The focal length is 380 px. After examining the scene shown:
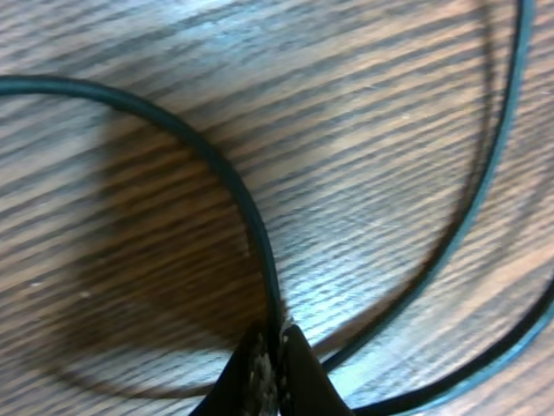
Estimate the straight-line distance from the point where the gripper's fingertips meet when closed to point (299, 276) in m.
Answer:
0.017

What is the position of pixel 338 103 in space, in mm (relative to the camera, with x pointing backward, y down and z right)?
(-85, -24, 14)

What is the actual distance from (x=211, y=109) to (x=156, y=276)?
4.1 centimetres

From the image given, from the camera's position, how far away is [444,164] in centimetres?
9.5

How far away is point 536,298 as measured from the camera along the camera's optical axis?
0.372ft

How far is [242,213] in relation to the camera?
8.8 centimetres

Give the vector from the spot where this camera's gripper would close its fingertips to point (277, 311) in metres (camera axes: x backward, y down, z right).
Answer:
(0.000, -0.008, 0.000)

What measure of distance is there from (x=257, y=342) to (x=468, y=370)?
0.251 ft

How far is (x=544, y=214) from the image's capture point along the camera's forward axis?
105 millimetres

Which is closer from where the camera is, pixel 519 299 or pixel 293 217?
pixel 293 217

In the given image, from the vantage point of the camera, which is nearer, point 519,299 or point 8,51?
point 8,51

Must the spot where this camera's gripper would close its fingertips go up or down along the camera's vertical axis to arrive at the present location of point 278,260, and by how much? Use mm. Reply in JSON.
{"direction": "up", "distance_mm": 21}

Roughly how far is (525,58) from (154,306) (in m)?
0.109

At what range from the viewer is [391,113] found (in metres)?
0.089

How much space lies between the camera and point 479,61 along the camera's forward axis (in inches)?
3.52

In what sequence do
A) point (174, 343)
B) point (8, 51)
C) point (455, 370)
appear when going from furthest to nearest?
point (455, 370) → point (174, 343) → point (8, 51)

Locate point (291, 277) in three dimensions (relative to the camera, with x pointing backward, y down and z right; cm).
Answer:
(-9.5, 1.8, 0.4)

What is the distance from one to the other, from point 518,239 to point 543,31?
0.055 meters

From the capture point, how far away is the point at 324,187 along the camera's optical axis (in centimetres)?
9.0

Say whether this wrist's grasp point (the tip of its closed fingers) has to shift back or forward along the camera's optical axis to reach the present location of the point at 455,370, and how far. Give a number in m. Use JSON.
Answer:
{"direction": "forward", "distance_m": 0.019}

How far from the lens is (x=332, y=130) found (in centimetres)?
8.7

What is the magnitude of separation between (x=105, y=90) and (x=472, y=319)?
0.375ft

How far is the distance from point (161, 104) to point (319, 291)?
0.194 feet

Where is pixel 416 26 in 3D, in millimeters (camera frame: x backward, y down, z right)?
(-84, -41, 31)

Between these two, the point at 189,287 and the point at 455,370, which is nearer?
the point at 189,287

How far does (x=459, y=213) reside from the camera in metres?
0.100

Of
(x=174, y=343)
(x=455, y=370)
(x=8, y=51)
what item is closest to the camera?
(x=8, y=51)
